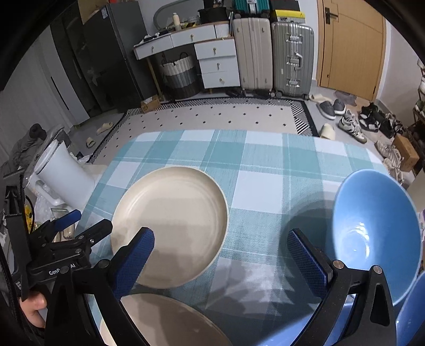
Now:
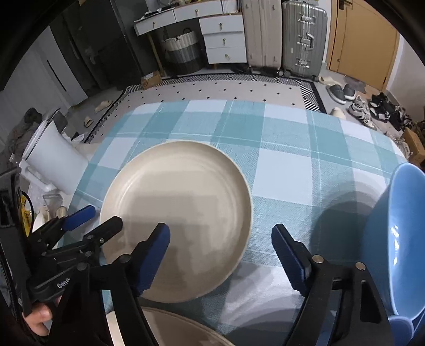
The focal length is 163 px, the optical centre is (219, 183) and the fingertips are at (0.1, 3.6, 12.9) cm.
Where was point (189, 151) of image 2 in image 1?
[182, 174]
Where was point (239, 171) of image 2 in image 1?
[220, 189]
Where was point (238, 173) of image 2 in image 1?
[219, 190]
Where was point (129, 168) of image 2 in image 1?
[135, 188]
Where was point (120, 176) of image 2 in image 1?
[127, 194]
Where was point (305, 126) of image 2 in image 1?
[280, 148]
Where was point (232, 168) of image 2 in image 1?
[214, 187]
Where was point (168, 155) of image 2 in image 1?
[165, 178]
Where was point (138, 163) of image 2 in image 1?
[142, 184]
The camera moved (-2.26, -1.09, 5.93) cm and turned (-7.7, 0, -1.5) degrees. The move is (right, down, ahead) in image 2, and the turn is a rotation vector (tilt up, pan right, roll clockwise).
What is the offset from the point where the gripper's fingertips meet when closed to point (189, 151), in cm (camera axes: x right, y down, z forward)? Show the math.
In image 1: (182, 174)
Lens distortion: small
Without the rotation = (182, 174) rotated by (7.7, 0, 1.5) degrees = (182, 151)
Shift in x = 182 - 189 = -7 px, too small to triangulate
Depth ≈ 23.5 cm
Right of the camera ≈ -4.5 cm
Down from the camera ≈ -4.8 cm
Offset = (right, down, depth) - fingertips = (-4.5, -4.8, 23.5) - (0.1, 3.6, 12.9) = (-4.6, -8.4, 10.6) cm
Between the fingers? no
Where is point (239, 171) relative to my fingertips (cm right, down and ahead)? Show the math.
In image 1: (220, 189)
Lens distortion: small
Without the rotation = (220, 189) rotated by (7.7, 0, 1.5) degrees = (220, 167)
Shift in x = 220 - 239 = -19 px
Pixels from centre = 220 - 219 = 1 px
Depth = (focal length * move right - pixels from centre * move ahead) / shift = (163 * (-2.26) - 1 * 5.93) / (-19) = (-368.38 - 5.93) / (-19) = -374.31 / (-19) = 19.7 cm
Right of the camera = (x - centre x) * depth / focal length = (239 - 219) * 19.7 / 163 = 2.4 cm
Down from the camera = (y - centre y) * depth / focal length = (171 - 183) * 19.7 / 163 = -1.5 cm
Offset = (right, down, depth) - fingertips = (2.4, -1.5, 19.7) - (0.1, 3.6, 12.9) = (2.3, -5.1, 6.8) cm
Between the fingers? no
